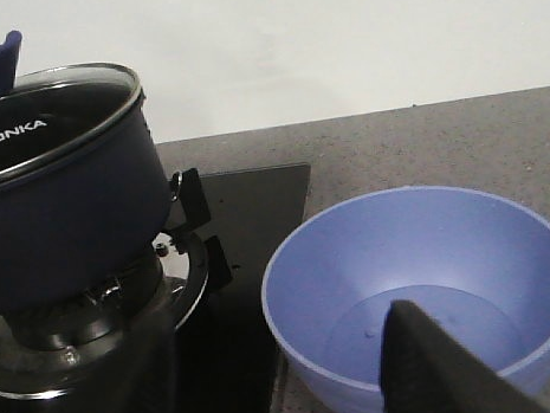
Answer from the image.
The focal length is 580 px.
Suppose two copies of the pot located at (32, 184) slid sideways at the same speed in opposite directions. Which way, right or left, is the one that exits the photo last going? right
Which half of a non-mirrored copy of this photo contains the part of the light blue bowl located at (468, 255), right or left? right
